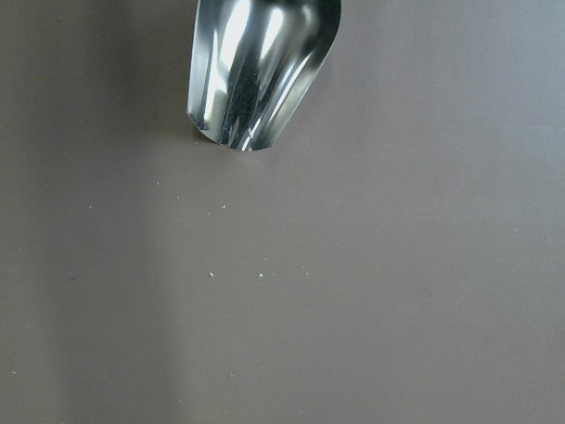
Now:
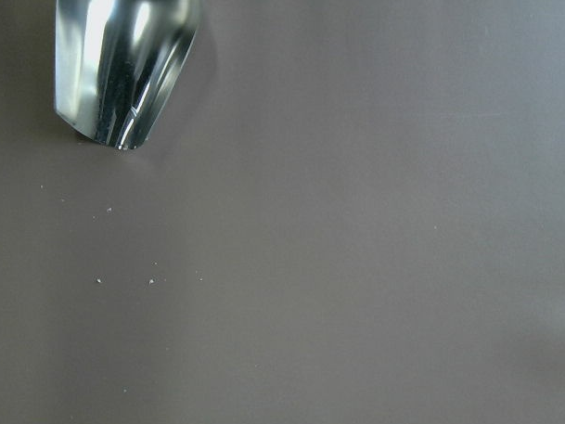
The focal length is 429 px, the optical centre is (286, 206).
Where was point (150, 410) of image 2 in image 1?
[255, 392]
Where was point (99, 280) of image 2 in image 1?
[212, 273]
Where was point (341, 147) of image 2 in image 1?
[440, 155]
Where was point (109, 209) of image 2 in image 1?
[223, 206]
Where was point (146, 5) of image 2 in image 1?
[278, 11]
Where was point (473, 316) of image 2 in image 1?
[541, 309]
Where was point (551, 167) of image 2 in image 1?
out of view
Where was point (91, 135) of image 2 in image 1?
[215, 138]
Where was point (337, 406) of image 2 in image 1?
[421, 387]
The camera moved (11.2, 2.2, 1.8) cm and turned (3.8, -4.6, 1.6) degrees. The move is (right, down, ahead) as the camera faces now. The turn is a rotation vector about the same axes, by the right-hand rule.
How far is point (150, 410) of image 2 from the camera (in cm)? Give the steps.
In image 1: (255, 392)
Lens distortion: small
Corrected for the turn = (255, 392) rotated by (-3.8, 4.6, -1.6) degrees = (295, 427)
Shift in x = 295 - 150 = 145 px
Pixels from centre = 295 - 286 = 9 px
Depth = (focal length × move right - pixels from centre × move ahead) / shift = (429 × 11.2 - 9 × 1.8) / 145 = (4804.8 - 16.2) / 145 = 4788.6 / 145 = 33.0 cm
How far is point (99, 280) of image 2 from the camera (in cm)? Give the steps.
In image 1: (212, 273)
Lens distortion: small
Corrected for the turn = (212, 273) rotated by (-3.8, 4.6, -1.6) degrees = (249, 303)
Shift in x = 249 - 99 = 150 px
Pixels from centre = 249 - 286 = -37 px
Depth = (focal length × move right - pixels from centre × move ahead) / shift = (429 × 11.2 - (-37) × 1.8) / 150 = (4804.8 - (-66.6)) / 150 = 4871.4 / 150 = 32.5 cm
